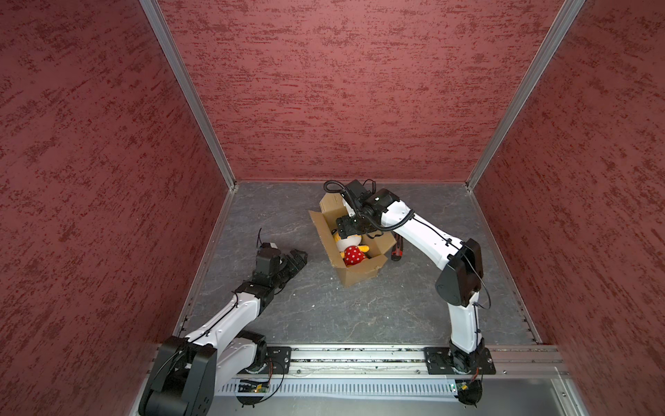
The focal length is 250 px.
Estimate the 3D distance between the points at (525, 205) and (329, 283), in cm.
76.7
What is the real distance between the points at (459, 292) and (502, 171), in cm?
77.4
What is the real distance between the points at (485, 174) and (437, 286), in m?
0.844
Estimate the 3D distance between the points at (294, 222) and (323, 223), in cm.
24.9
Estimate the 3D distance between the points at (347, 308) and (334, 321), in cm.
6.3
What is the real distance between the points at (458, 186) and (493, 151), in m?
0.213
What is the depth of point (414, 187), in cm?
122.9
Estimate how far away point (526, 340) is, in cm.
80.4
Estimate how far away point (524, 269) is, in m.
0.915
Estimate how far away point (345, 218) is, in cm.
77.5
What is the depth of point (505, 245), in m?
1.023
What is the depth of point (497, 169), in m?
1.085
